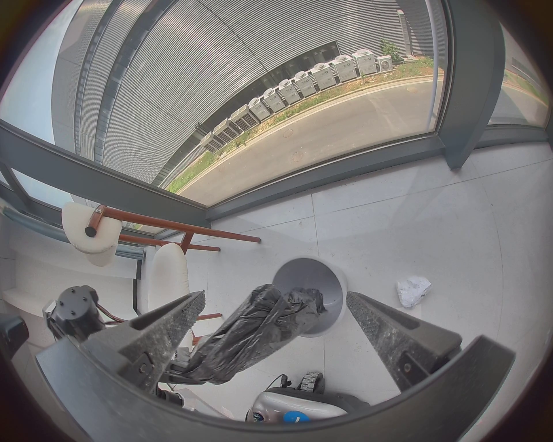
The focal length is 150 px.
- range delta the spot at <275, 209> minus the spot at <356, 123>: 36 cm.
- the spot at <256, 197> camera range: 81 cm.
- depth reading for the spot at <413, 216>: 44 cm.
